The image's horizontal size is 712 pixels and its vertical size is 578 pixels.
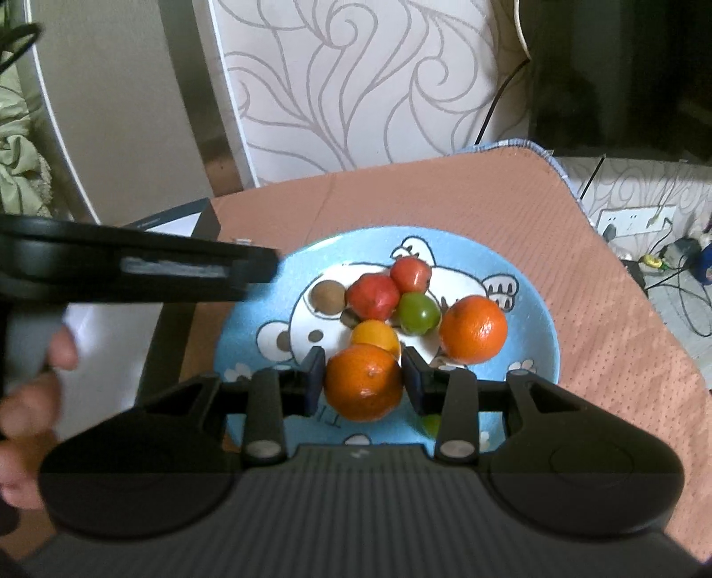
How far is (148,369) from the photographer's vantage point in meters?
0.177

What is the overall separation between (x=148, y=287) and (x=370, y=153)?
0.498 meters

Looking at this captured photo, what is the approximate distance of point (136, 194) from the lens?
1.539 ft

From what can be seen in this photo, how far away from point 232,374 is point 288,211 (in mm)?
226

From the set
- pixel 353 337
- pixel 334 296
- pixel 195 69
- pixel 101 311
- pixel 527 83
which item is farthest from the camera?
pixel 527 83

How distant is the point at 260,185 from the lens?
544 mm

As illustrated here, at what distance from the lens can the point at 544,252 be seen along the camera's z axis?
26.5 cm

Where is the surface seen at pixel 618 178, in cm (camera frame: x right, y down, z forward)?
(58.3, -21.8, 55.8)

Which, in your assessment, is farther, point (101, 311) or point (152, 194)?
point (152, 194)

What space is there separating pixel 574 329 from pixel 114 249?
257 mm

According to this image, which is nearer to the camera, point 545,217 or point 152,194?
point 545,217

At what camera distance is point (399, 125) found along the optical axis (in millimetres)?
494

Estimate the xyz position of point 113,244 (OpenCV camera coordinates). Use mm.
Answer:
(-61, -7, 65)

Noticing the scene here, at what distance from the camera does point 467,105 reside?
0.471 m

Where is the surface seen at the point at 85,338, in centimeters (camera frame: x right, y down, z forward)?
(-28.4, 6.6, 24.8)

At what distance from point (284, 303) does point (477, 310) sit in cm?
13.5

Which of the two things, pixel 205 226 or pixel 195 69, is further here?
pixel 195 69

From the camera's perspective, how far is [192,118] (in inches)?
15.68

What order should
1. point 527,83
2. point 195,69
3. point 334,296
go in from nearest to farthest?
1. point 334,296
2. point 195,69
3. point 527,83

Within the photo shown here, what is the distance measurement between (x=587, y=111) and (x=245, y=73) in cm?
54.1

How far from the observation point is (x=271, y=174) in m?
0.534

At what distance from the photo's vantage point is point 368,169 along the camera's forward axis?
0.430m

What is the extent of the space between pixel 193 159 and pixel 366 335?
426 millimetres
